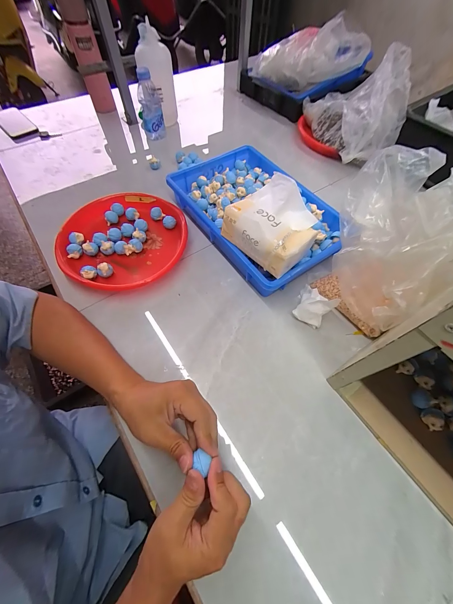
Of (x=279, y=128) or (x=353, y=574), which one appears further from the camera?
(x=279, y=128)

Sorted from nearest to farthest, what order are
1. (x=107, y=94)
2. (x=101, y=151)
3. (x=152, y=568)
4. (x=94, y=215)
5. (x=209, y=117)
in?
(x=152, y=568) → (x=94, y=215) → (x=101, y=151) → (x=107, y=94) → (x=209, y=117)

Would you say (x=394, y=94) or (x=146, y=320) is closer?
(x=146, y=320)

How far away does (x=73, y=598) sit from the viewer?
1.105 ft

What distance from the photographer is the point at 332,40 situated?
0.718m

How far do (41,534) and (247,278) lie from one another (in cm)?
45.9

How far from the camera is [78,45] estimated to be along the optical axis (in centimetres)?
61.2

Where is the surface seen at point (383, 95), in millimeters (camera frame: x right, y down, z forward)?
(345, -455, 542)

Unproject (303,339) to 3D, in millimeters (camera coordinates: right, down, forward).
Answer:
(137, 68, 440)

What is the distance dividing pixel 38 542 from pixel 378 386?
0.492 metres

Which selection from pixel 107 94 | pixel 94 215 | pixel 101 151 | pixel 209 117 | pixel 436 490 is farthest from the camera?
pixel 209 117

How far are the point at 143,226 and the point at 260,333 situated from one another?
335mm

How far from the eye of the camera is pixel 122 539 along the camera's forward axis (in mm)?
394

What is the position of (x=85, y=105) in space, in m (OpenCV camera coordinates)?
(-0.425, -0.592, 0.743)

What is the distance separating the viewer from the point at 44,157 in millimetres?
637

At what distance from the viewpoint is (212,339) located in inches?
16.85

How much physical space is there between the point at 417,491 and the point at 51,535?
0.475m

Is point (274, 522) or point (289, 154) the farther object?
point (289, 154)

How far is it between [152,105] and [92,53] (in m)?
0.183

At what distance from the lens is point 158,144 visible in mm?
733

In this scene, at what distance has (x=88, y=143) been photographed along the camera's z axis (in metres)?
0.681

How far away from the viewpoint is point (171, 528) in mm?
243

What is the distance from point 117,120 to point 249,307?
0.732m
